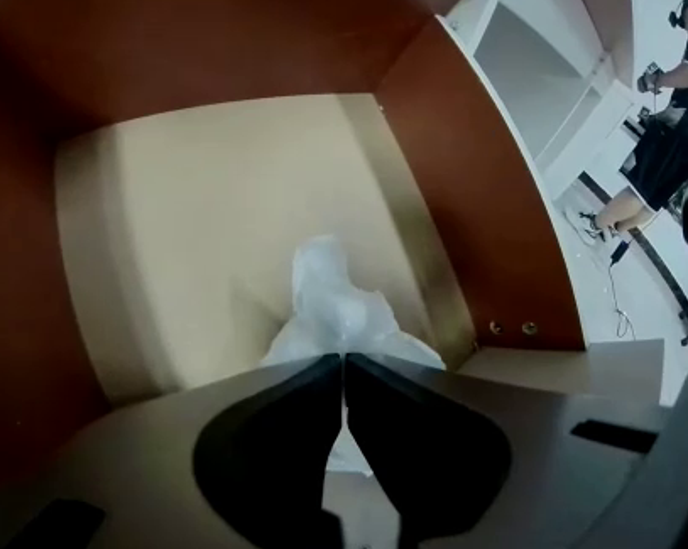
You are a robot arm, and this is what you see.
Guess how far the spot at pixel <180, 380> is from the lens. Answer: 12.4 cm
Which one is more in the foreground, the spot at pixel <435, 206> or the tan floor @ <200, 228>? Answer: the tan floor @ <200, 228>
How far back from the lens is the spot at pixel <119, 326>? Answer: 11.2 cm
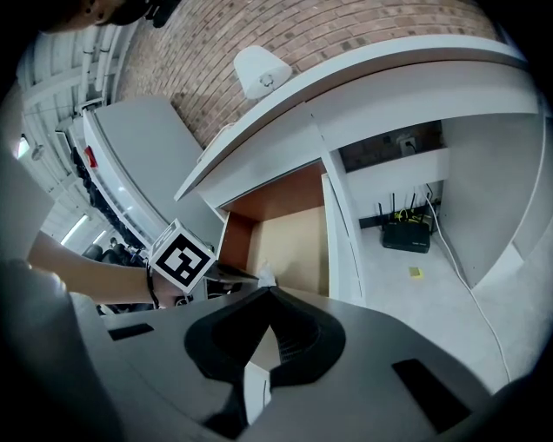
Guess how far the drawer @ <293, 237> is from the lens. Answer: 32.1 cm
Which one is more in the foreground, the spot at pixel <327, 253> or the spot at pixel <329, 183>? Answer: the spot at pixel <329, 183>
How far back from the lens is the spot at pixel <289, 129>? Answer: 15.9 cm
